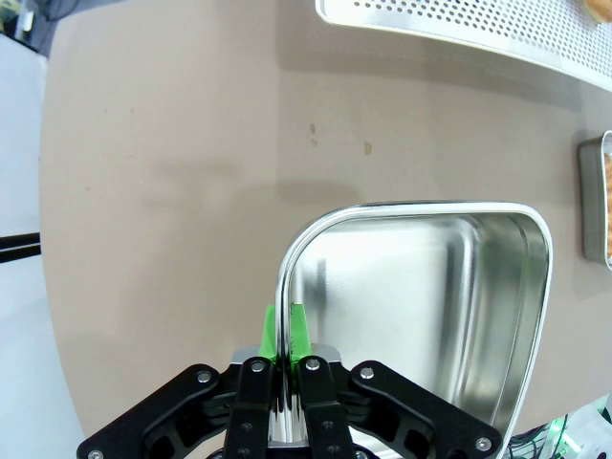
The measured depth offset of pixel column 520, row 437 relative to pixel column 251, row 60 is 25.0 centimeters.
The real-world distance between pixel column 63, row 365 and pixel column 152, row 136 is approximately 30.5 centimeters.
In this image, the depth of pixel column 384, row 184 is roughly 34.5 centimeters.
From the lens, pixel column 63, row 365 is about 33.9 centimeters away.
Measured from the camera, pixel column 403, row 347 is 24.0 centimeters away.
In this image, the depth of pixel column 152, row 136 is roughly 32.2 centimeters.
